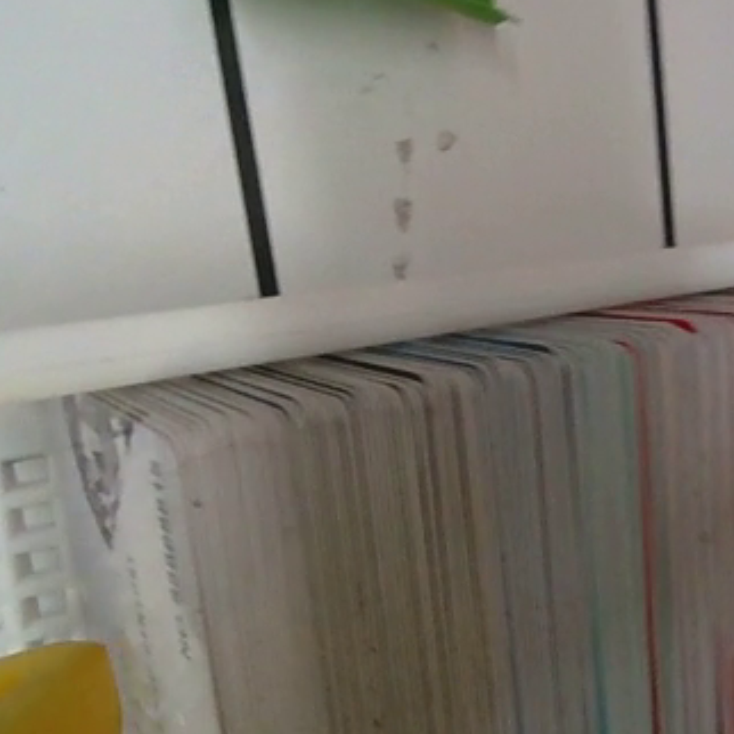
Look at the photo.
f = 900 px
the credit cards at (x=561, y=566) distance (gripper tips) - 1.5 inches
